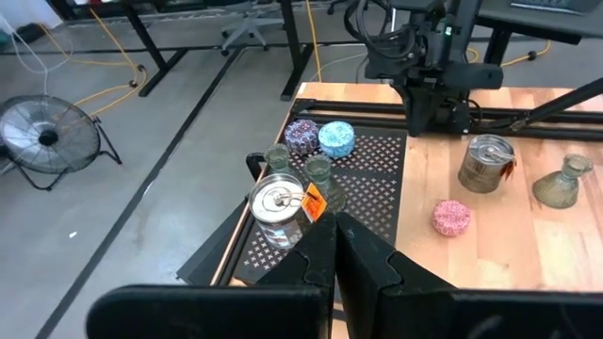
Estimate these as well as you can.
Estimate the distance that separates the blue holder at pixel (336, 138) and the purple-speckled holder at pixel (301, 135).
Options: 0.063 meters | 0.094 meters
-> 0.063 meters
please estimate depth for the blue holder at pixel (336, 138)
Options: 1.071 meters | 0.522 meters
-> 0.522 meters
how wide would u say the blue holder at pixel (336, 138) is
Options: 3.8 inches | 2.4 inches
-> 2.4 inches
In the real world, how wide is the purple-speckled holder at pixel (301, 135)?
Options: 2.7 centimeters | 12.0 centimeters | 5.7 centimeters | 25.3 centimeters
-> 5.7 centimeters
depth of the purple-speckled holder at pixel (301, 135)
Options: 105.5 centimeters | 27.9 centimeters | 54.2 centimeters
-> 54.2 centimeters
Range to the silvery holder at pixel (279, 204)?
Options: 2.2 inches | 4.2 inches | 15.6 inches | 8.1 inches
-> 15.6 inches
